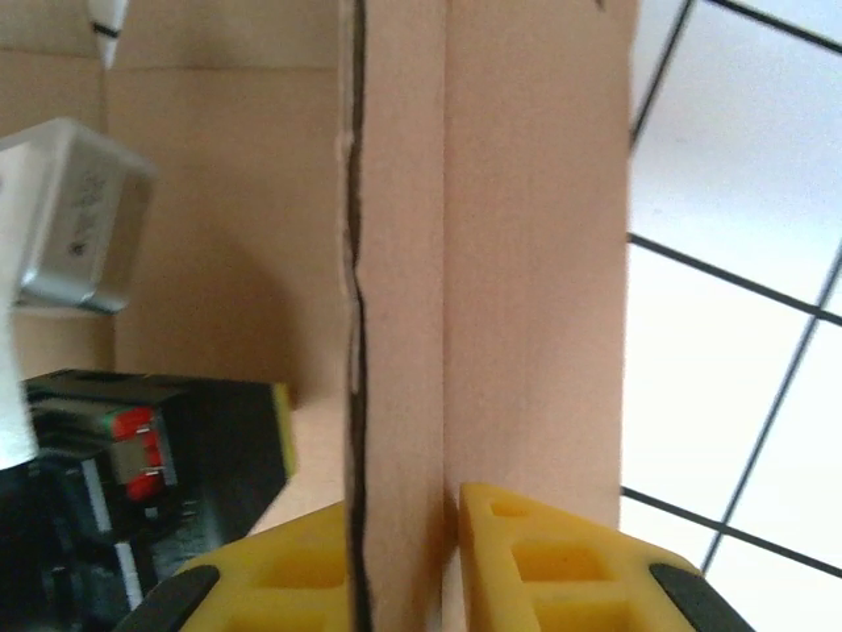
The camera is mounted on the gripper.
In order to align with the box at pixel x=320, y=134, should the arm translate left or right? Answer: Left
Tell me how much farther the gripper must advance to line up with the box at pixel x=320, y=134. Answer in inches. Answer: 6.0 inches
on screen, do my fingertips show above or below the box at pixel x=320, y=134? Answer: Below
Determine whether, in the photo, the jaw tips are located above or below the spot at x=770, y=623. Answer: Above
